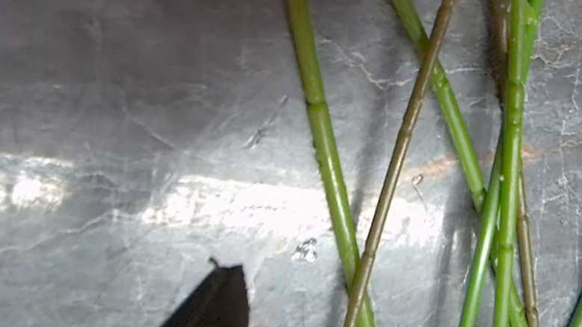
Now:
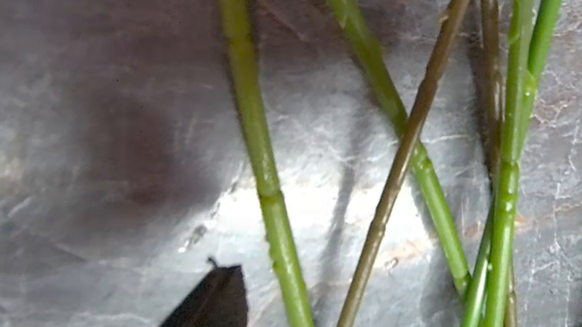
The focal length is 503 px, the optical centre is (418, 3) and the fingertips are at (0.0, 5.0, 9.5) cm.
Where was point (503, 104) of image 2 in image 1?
[508, 36]
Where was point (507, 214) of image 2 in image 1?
[514, 130]
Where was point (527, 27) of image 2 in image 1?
out of view
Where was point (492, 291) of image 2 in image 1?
[505, 204]
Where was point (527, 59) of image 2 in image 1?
out of view
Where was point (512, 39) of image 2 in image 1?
out of view
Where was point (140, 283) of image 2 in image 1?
[213, 173]
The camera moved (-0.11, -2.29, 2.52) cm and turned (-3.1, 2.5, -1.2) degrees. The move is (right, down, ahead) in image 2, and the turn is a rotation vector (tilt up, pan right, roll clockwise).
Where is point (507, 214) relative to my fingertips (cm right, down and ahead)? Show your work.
Same point in image 1: (514, 130)
Lens distortion: small
Without the rotation = (514, 130) rotated by (3.1, -2.5, 1.2) degrees = (488, 102)
Shift in y = 102 - 214 = -112 px
Pixels from centre = 102 - 3 = 99 px
Depth = (focal length · move down - pixels from centre · move ahead) / shift = (503 · (-2.29) - 99 · 2.52) / (-112) = (-1151.87 - 249.48) / (-112) = -1401.35 / (-112) = 12.5 cm
Right of the camera ≈ 2.2 cm
Down from the camera ≈ 4.9 cm
Offset = (right, down, depth) - fingertips = (2.2, 4.9, 12.5) - (0.0, 5.0, 9.5) = (2.2, -0.1, 3.0) cm
Between the fingers? no
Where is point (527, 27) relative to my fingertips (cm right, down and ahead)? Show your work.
Same point in image 1: out of view, so can't triangulate
Depth ≈ 12.2 cm
Right of the camera = (x - centre x) · depth / focal length = (527 - 418) · 12.2 / 503 = 2.6 cm
Down from the camera = (y - centre y) · depth / focal length = (27 - 3) · 12.2 / 503 = 0.6 cm
Offset = (right, down, depth) - fingertips = (2.6, 0.6, 12.2) - (0.0, 5.0, 9.5) = (2.6, -4.4, 2.7) cm
Between the fingers? no
